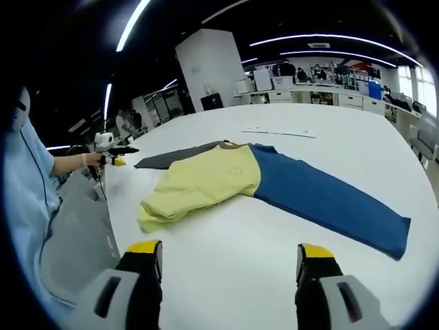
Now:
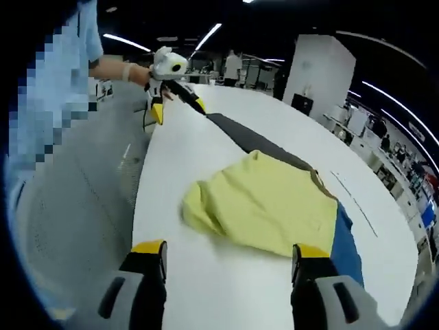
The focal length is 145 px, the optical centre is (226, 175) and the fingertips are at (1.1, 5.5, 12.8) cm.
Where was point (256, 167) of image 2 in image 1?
[175, 172]
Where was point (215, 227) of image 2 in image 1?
[161, 219]
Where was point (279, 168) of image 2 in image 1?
[192, 160]
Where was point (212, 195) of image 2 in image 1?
[149, 203]
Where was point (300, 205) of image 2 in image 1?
[217, 169]
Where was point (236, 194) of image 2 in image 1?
[168, 194]
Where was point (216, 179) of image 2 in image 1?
[152, 195]
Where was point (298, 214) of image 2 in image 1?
[216, 175]
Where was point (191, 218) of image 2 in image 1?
[146, 224]
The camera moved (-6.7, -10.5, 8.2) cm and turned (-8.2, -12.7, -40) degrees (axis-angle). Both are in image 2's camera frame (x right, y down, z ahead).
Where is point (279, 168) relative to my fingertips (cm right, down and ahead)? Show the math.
Match in image 1: (192, 160)
Lens distortion: small
With the camera's turn undone = (192, 160) rotated by (8.2, 12.7, 40) degrees = (247, 133)
Shift in y = 133 - 168 = -35 px
Pixels from centre = 133 - 175 = -42 px
Depth = (focal length * move down - pixels from centre * move ahead) / shift = (145 * (-10.5) - (-42) * 8.2) / (-35) = (-1522.5 - (-344.4)) / (-35) = -1178.1 / (-35) = 33.7 cm
Right of the camera: about 12.9 cm
Down from the camera: about -1.9 cm
From the fingertips = (right, down, depth) - fingertips = (12.9, -1.9, 33.7) - (1.1, 5.5, 12.8) = (11.8, -7.4, 20.9) cm
If I closed now, would that point be between the fingertips? no
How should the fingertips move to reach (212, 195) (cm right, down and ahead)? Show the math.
Match in image 1: (149, 203)
Lens distortion: too large to triangulate
Estimated depth: about 21.2 cm
Right of the camera = (x - centre x) * depth / focal length = (212 - 226) * 21.2 / 145 = -2.0 cm
Down from the camera = (y - centre y) * depth / focal length = (195 - 175) * 21.2 / 145 = 2.9 cm
From the fingertips = (right, down, depth) - fingertips = (-2.0, 2.9, 21.2) - (1.1, 5.5, 12.8) = (-3.1, -2.6, 8.4) cm
If I closed now, would that point be between the fingertips? no
